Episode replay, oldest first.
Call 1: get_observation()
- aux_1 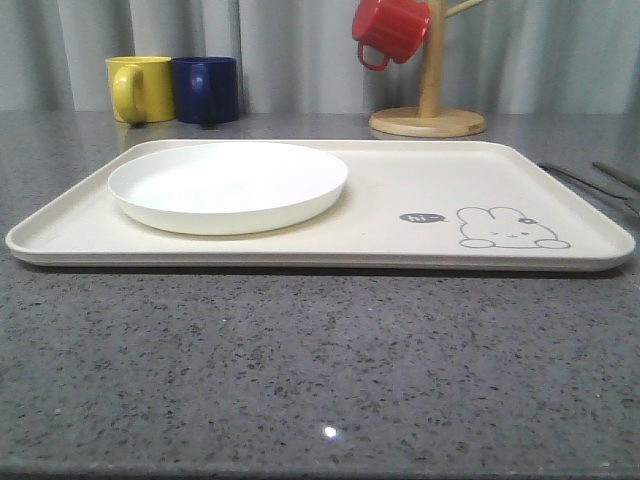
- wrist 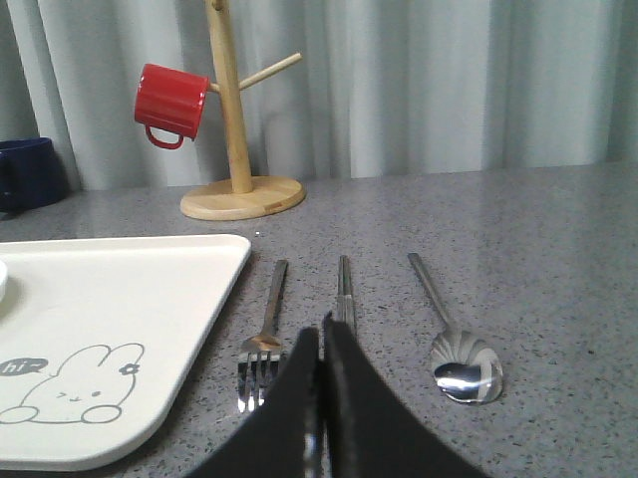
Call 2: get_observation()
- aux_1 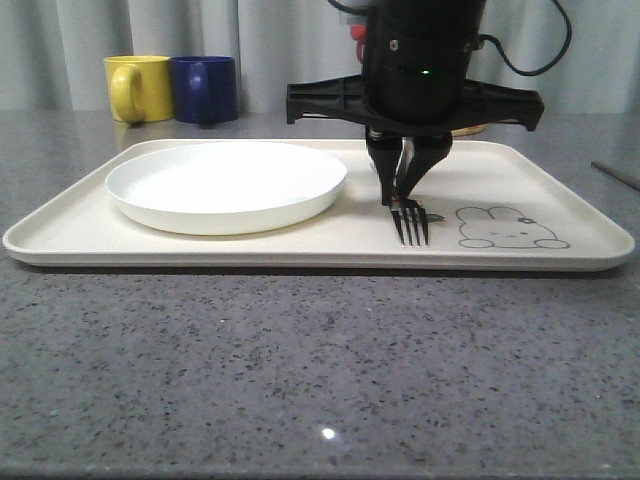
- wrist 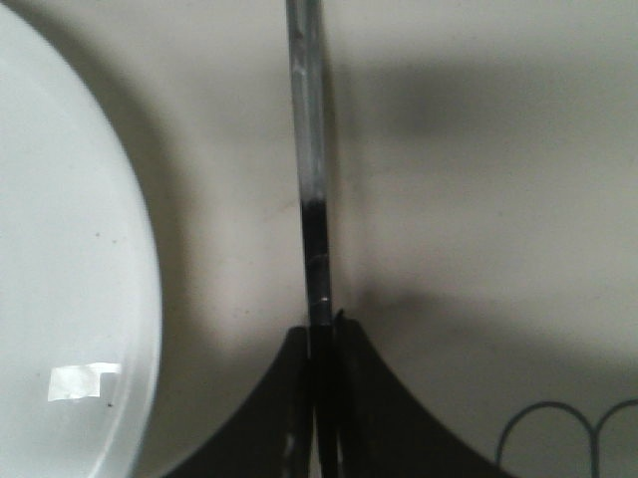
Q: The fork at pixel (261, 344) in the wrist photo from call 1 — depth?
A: Roughly 11.1 inches.
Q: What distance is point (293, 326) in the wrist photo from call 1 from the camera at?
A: Roughly 12.9 inches.
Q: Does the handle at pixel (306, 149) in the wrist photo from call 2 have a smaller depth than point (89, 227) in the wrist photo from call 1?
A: Yes.
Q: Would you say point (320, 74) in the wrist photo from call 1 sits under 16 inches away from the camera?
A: No.
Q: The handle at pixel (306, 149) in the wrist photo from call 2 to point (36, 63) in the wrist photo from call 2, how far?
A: Roughly 2.9 inches.
